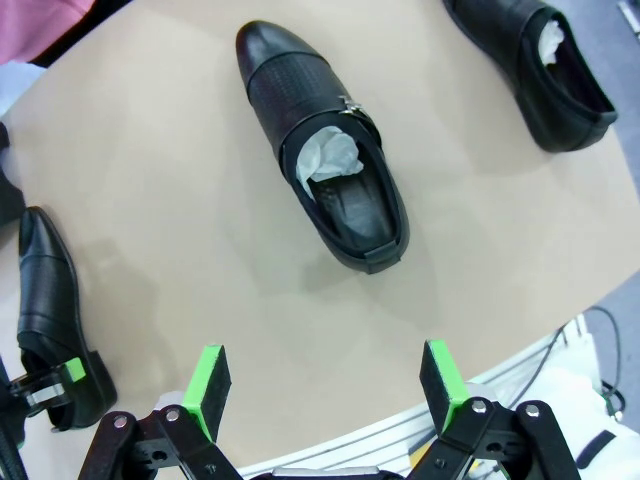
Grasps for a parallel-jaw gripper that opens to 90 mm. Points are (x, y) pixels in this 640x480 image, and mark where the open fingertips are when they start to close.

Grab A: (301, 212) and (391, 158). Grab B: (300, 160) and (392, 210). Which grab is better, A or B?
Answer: A

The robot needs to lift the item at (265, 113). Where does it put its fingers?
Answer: [[280, 179], [373, 117]]

